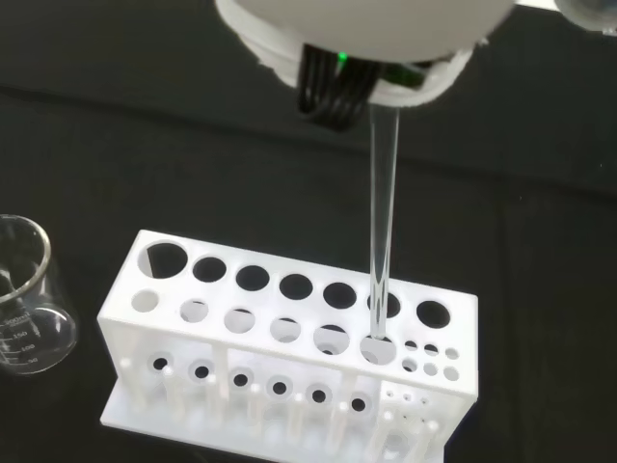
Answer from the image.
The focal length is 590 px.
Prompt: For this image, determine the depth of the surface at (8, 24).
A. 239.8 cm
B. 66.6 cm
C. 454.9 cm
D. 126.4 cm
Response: B

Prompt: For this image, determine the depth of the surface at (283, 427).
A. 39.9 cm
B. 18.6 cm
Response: A

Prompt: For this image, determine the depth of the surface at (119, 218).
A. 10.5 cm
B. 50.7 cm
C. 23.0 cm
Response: B

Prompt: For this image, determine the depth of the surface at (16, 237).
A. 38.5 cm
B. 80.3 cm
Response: A

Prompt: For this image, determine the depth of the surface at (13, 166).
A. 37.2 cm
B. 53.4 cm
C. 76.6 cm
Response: B

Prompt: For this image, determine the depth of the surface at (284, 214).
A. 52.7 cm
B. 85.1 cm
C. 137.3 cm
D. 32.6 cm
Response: A

